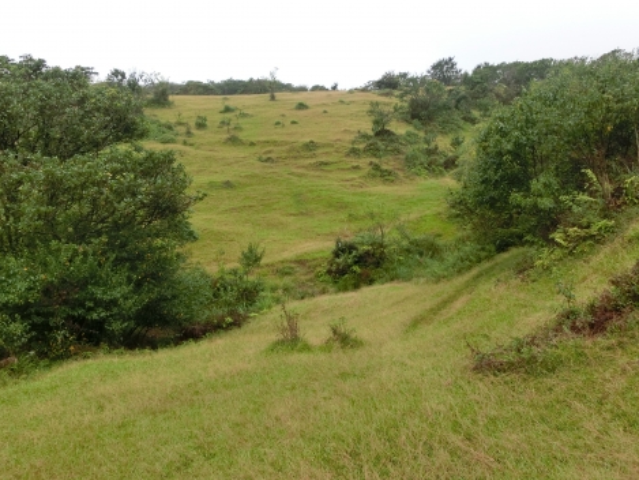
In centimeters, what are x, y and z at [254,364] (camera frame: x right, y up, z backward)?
(-152, -286, -1075)

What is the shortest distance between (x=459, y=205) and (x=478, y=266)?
2.76 m

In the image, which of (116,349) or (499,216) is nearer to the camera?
(116,349)

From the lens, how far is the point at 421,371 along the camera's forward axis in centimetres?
838

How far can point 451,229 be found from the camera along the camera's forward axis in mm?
33929

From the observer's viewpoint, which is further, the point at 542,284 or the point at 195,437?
the point at 542,284

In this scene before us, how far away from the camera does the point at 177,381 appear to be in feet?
33.0

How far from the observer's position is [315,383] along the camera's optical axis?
8.74m

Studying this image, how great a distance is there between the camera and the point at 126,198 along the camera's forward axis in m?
15.7

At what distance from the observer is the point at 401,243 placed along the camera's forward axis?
97.1ft

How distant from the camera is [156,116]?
64.1 m

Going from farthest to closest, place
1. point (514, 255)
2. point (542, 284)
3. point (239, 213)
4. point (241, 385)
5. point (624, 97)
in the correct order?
point (239, 213) → point (514, 255) → point (624, 97) → point (542, 284) → point (241, 385)

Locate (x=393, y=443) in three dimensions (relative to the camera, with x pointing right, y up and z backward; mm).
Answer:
(940, -2601, -6048)

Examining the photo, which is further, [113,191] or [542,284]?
[113,191]

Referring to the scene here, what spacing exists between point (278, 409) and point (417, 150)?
4858 centimetres

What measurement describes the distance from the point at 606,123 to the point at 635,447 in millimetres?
12856

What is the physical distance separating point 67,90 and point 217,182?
88.0 feet

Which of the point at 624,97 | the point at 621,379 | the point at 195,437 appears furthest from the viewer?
the point at 624,97

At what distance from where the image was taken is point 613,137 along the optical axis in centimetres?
1517

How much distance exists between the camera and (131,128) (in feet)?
68.6

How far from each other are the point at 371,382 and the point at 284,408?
1.61 meters

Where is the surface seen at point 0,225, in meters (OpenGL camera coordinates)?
(-9.50, 0.44, -13.51)

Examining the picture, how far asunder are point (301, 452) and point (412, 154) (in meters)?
48.5
